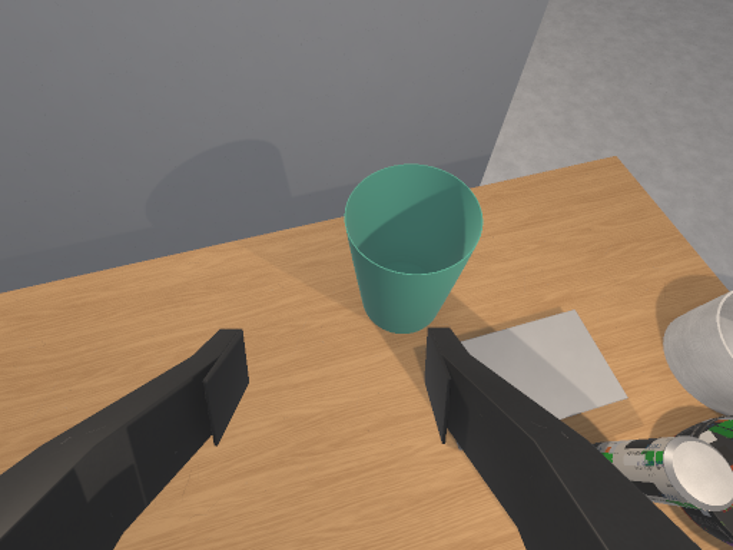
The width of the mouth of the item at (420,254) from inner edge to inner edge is 130 millimeters.
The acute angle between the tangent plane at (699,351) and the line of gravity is 1°.
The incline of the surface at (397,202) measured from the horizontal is 87°.
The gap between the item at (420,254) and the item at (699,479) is 221 millimeters.
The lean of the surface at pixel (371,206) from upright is 3°.
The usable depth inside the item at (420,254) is 189 millimeters.
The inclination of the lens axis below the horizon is 62°.
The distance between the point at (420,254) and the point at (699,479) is 347 millimeters.
